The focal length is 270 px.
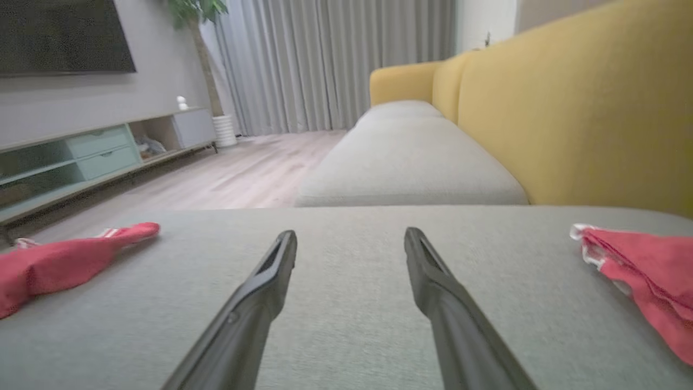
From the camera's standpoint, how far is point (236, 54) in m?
3.458

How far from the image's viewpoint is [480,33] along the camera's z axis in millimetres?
2015

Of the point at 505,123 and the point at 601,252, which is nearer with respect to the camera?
the point at 601,252

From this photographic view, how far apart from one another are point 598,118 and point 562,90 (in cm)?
9.2

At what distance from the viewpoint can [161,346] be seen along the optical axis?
0.231 metres

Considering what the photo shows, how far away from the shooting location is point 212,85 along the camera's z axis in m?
3.018

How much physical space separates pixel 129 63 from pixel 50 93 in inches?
27.30

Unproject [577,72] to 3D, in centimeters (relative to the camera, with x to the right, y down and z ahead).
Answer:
(40.6, -25.5, 45.4)

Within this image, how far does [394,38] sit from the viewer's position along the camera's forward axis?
10.187ft

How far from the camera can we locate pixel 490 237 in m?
0.325

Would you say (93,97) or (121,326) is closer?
(121,326)

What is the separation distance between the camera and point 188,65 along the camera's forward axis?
2.940m

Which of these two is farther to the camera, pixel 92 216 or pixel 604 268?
pixel 92 216

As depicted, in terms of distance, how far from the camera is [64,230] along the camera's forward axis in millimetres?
1477

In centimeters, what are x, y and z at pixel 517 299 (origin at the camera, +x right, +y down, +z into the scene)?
(15.2, 7.3, 23.5)

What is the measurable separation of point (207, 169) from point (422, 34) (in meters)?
2.782

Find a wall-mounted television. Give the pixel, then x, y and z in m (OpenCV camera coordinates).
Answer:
(59, 35), at (-1.966, -1.243, 1.688)

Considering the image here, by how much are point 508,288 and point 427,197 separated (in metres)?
0.364
